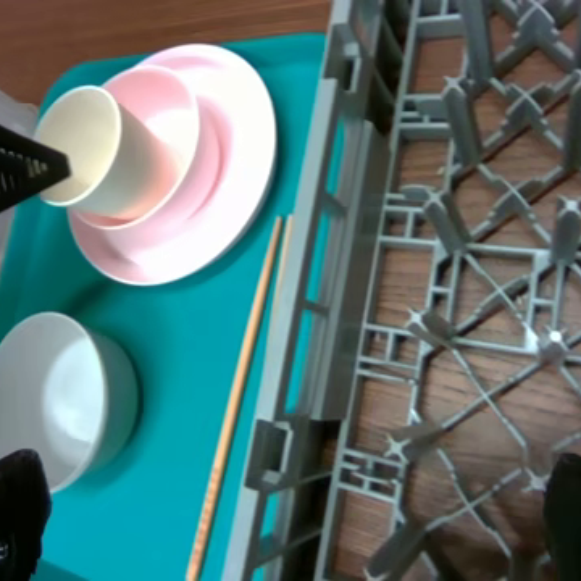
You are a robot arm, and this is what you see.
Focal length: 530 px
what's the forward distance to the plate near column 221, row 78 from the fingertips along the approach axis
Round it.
Approx. 33 cm
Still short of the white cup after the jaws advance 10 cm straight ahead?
Yes
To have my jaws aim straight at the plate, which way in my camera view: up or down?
Up
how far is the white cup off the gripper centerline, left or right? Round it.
Left by 10 cm
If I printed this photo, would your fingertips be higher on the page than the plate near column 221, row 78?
No
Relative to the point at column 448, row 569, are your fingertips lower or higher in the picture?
Higher
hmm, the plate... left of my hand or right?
Left
